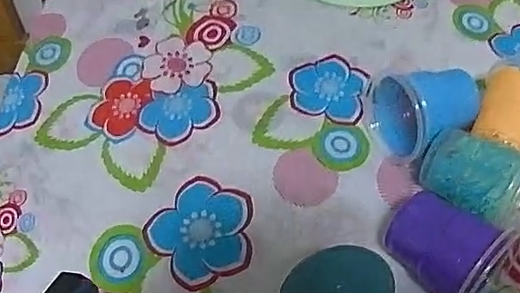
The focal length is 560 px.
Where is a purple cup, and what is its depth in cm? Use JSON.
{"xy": [443, 249], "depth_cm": 35.9}
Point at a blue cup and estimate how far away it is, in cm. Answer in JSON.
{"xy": [425, 109], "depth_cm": 42.5}
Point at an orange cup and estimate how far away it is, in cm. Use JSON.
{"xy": [515, 109], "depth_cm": 44.2}
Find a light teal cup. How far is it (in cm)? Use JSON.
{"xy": [475, 168], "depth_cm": 40.4}
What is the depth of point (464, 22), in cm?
59.4
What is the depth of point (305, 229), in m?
0.43
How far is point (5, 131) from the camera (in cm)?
46.2
